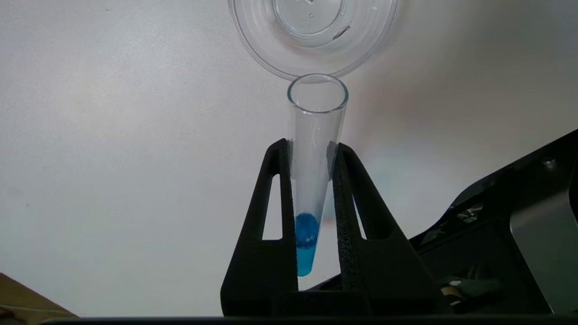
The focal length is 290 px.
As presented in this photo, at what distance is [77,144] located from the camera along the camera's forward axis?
24.1 centimetres

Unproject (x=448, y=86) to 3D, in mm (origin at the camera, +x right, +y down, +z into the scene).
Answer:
(117, -53, 209)

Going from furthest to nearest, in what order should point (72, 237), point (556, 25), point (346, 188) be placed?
point (72, 237) → point (556, 25) → point (346, 188)

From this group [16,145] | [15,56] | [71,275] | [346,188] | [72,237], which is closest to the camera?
[346,188]

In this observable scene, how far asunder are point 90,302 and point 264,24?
14.30 inches

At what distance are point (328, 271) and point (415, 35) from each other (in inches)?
9.00

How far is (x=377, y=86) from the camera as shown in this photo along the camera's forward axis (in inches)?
8.30

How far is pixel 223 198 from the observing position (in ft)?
0.857

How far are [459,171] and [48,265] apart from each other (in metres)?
0.417

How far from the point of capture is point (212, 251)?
0.291 m

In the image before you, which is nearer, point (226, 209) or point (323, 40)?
point (323, 40)

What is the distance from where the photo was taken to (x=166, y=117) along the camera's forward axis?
22.7 centimetres

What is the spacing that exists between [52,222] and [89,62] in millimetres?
173

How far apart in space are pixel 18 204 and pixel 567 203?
0.494 meters

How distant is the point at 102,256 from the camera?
0.300 meters

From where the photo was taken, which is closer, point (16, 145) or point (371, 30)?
point (371, 30)

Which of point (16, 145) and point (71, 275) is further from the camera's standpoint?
point (71, 275)

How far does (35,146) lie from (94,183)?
0.054 m

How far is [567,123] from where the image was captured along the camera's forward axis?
0.219 meters

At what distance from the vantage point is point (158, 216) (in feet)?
0.897

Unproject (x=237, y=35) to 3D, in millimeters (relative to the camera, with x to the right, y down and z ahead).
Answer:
(-33, -85, 199)

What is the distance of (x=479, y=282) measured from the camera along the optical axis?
300mm

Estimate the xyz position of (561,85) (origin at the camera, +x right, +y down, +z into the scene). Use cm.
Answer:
(19.6, -5.3, 20.6)
